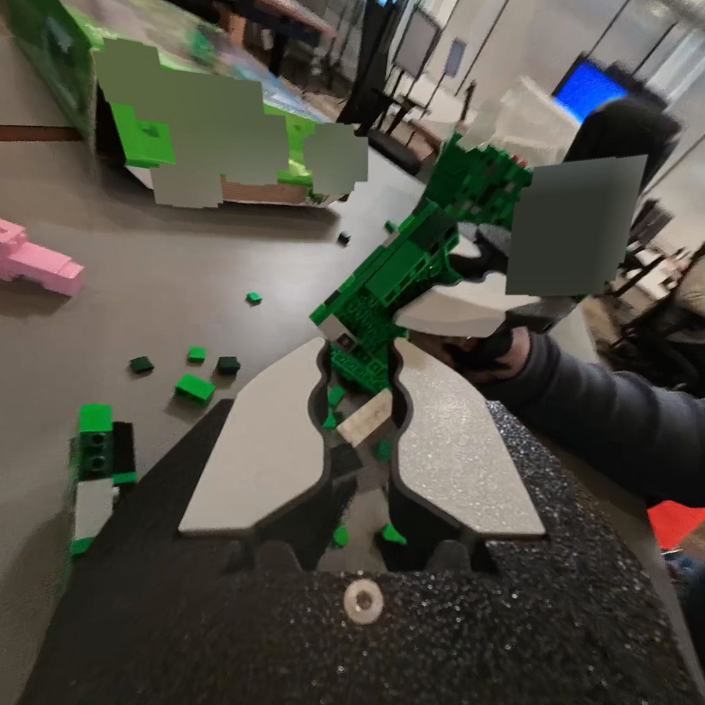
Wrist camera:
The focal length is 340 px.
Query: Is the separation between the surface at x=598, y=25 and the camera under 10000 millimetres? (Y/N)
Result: Y.
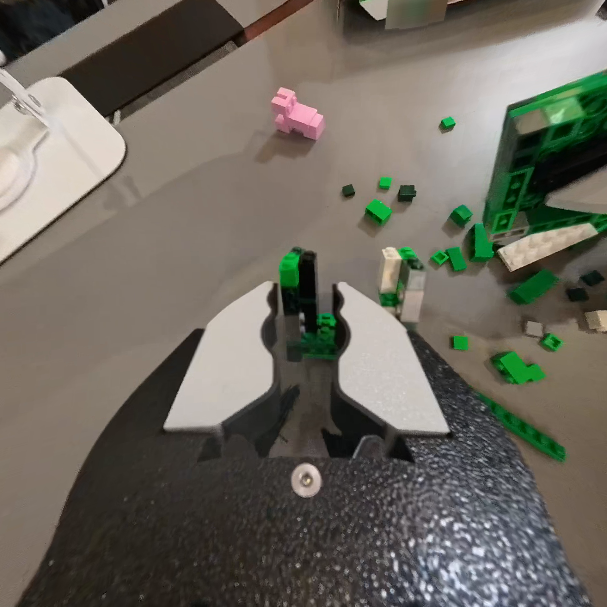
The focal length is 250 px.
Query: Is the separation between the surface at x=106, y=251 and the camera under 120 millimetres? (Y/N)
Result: N.
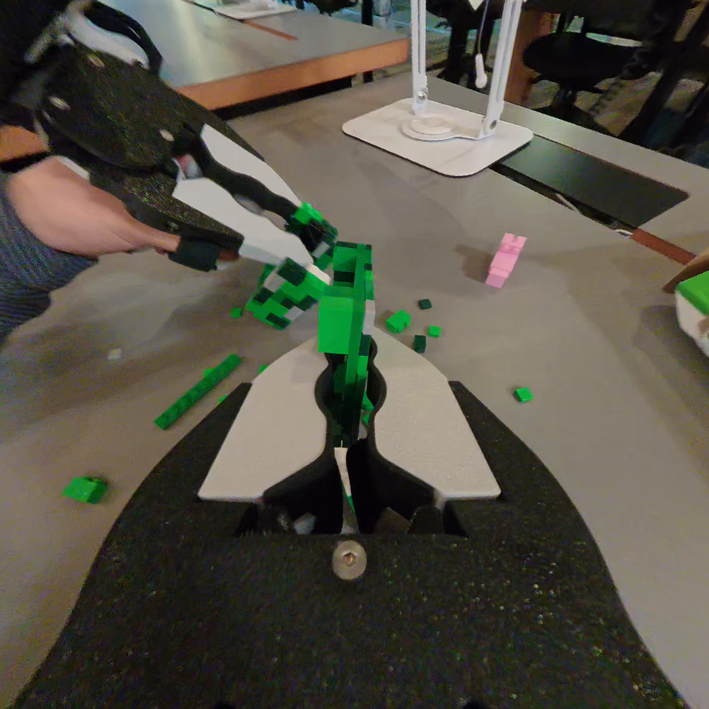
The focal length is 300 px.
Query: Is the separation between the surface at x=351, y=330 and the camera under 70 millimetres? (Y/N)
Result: N.
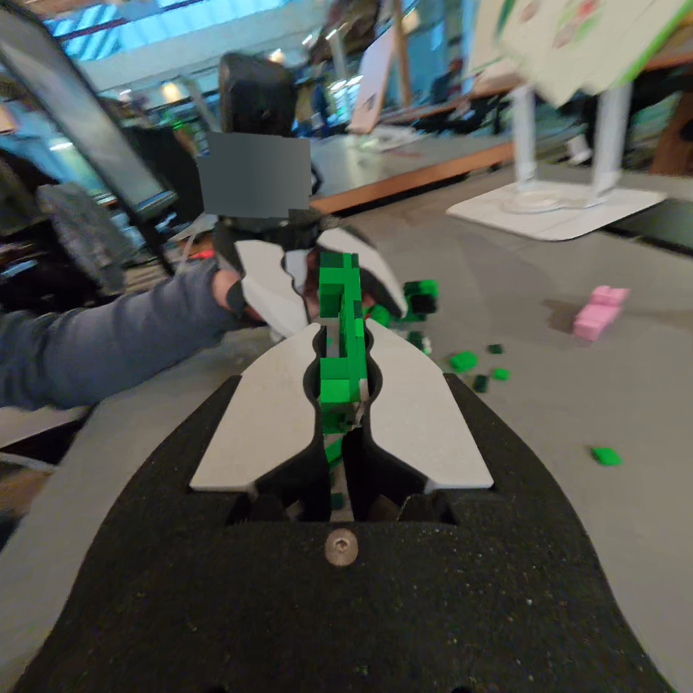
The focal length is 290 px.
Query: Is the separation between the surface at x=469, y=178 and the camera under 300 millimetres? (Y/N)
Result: N.
